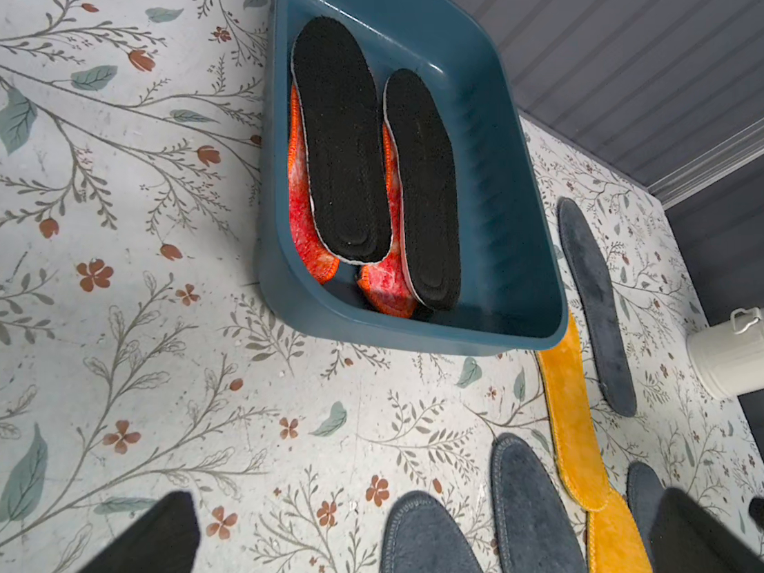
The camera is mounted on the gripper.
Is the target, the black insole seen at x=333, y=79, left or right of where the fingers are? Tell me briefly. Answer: Pretty sure it's left.
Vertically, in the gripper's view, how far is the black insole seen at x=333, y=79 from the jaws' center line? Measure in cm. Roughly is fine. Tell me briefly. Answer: 3 cm up.
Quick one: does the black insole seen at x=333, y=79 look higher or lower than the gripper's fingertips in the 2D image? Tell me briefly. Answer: The black insole seen at x=333, y=79 is higher in the 2D image.
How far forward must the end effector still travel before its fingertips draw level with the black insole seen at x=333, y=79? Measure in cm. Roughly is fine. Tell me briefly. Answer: 34 cm.
